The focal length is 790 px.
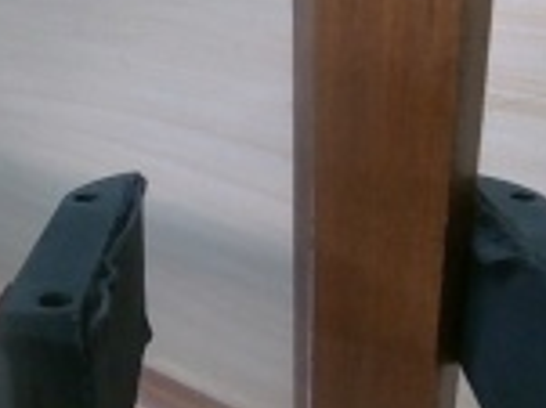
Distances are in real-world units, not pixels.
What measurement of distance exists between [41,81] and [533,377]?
11.4cm

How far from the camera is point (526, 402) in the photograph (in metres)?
0.080

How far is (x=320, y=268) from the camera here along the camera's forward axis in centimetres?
9.1

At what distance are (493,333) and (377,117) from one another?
2.6cm

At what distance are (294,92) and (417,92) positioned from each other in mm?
17

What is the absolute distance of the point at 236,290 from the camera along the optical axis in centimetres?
11.1

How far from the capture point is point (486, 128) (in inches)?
9.14

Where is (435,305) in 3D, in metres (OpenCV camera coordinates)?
(0.017, 0.011, 0.084)

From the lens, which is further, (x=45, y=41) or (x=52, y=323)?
(x=45, y=41)

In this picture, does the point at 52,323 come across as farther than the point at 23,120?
No

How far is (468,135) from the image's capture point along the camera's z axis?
0.265 ft

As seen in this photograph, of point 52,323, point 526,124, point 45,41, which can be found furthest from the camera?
point 526,124

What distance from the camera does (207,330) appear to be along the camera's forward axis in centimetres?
11.9

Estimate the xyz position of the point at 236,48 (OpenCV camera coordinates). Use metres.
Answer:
(-0.005, -0.019, 0.097)

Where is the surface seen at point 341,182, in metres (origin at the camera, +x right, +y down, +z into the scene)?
(0.007, -0.002, 0.086)

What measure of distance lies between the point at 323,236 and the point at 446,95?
0.022m

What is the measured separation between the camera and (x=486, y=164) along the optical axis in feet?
0.740

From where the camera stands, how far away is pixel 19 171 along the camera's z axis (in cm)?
16.7

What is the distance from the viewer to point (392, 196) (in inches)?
3.28

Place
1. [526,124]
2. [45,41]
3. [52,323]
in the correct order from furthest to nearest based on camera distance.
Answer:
[526,124] > [45,41] > [52,323]

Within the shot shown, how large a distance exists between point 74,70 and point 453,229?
0.283 feet
